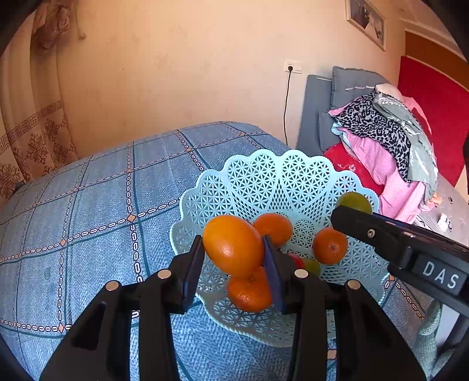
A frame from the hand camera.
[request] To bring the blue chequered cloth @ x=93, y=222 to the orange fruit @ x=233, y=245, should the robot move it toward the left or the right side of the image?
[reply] Right
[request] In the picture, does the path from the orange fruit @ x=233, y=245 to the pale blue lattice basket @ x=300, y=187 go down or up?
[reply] Up
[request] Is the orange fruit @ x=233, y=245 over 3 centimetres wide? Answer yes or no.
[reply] Yes
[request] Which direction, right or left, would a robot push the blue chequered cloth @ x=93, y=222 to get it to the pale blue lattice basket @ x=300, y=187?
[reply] Right
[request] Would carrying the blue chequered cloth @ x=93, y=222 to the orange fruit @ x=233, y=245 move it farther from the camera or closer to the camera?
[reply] Closer
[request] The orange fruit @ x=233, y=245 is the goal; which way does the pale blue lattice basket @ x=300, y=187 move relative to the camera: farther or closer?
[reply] Closer
